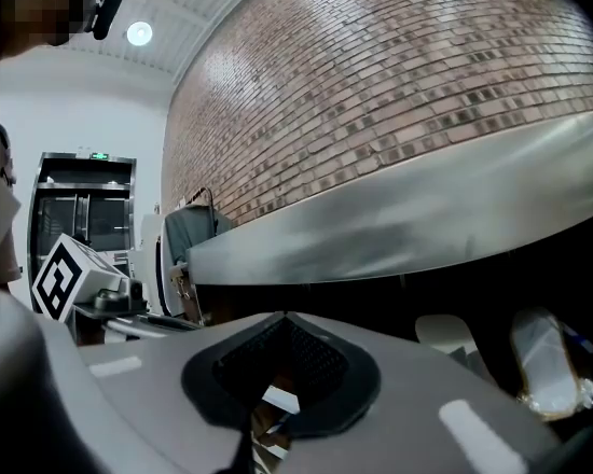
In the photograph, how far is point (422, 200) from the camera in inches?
3.86

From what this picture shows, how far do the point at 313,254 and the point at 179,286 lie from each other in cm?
46.8

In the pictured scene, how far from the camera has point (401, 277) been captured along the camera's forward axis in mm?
464

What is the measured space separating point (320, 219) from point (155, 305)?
2.43 meters

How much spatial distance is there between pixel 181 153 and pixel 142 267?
163.0 centimetres

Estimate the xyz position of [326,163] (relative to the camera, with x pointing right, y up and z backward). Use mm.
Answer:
(133, 327, -680)

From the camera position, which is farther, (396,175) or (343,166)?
(343,166)

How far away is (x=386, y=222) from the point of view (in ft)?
0.37

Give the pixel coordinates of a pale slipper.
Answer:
(546, 367)

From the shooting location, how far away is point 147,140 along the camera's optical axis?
7.800ft

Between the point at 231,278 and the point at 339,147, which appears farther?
the point at 339,147

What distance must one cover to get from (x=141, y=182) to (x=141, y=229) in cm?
133.0

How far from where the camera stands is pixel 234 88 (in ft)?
3.49

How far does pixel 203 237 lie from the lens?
85.2cm

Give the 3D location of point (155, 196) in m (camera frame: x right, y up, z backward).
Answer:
(-2.752, 0.787, -2.521)

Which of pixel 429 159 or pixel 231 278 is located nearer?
pixel 429 159

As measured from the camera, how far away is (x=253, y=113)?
0.93 meters

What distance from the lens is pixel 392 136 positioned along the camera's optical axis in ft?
1.68
